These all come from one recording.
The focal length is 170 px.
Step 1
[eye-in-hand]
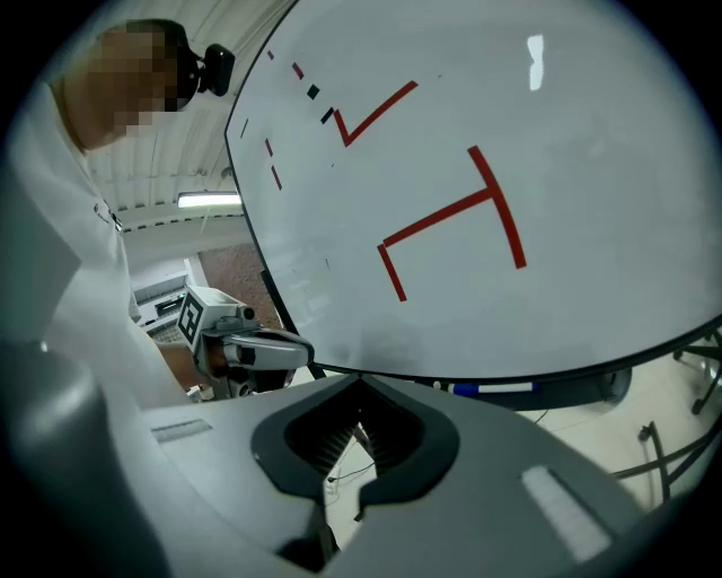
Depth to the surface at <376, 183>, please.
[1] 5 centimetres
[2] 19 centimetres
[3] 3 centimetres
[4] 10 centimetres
2

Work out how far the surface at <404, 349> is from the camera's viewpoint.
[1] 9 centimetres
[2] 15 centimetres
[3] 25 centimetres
3

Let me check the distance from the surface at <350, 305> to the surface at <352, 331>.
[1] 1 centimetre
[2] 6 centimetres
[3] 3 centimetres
2

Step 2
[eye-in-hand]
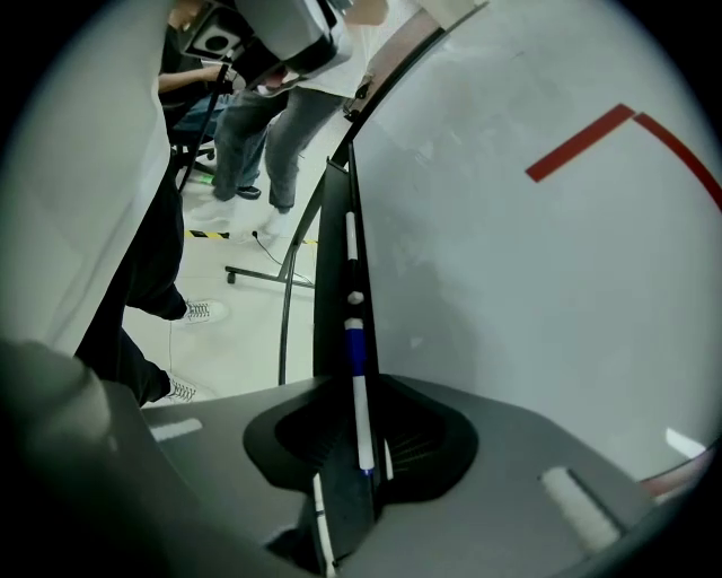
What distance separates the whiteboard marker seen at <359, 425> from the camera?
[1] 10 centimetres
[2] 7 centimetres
1

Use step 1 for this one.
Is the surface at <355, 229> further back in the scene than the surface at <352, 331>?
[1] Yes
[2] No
2

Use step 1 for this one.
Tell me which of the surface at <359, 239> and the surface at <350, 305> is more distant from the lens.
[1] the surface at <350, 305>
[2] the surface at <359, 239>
1

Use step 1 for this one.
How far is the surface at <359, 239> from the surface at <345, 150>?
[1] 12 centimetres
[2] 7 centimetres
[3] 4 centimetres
1

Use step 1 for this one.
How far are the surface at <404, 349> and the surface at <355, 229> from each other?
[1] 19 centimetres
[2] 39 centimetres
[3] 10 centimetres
1

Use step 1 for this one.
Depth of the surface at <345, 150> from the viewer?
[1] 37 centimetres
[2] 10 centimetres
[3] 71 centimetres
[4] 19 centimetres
4

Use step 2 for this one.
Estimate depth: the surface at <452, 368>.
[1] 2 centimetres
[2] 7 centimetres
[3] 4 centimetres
2

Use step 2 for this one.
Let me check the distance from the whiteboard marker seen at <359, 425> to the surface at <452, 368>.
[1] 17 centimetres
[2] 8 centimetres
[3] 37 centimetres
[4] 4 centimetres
2

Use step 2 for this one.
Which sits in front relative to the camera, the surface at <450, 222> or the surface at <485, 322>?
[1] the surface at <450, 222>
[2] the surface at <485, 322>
2

